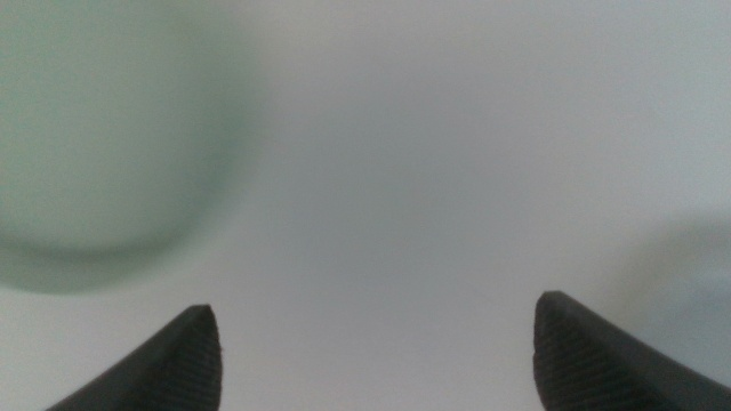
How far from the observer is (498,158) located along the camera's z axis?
0.938 feet

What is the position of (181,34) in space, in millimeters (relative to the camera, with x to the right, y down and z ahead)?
(-97, -90, 273)

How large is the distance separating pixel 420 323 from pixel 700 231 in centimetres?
16.8

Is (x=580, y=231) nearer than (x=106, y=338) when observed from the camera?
No

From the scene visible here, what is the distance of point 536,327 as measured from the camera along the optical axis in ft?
0.390

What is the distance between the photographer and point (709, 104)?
305 millimetres

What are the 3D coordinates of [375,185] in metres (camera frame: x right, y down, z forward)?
(0.005, -0.011, 0.276)

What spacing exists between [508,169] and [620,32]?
11.0cm

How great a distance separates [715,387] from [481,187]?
210 mm

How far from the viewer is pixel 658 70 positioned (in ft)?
0.999

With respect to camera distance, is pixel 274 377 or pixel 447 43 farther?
pixel 447 43

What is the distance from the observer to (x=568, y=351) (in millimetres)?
102

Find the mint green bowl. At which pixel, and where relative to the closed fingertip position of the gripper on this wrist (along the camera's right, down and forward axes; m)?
(102, 147), offset (-0.136, -0.060, 0.143)

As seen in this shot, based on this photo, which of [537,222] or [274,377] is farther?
[537,222]

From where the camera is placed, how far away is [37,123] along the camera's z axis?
0.260m

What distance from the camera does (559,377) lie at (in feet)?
0.350

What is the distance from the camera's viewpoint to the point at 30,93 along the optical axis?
0.262 metres

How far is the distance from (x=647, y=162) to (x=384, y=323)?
0.574ft
